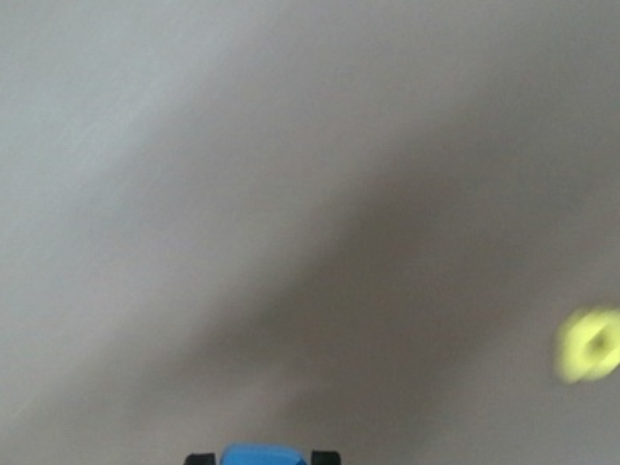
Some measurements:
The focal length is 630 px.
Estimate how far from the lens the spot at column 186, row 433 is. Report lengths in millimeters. 244mm
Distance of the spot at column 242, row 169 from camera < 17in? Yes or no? yes
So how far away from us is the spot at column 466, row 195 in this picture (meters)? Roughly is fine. 0.24m
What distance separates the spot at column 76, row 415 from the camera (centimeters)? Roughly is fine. 24cm
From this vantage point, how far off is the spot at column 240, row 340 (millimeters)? 240mm
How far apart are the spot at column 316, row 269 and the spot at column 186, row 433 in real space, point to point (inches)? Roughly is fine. 3in
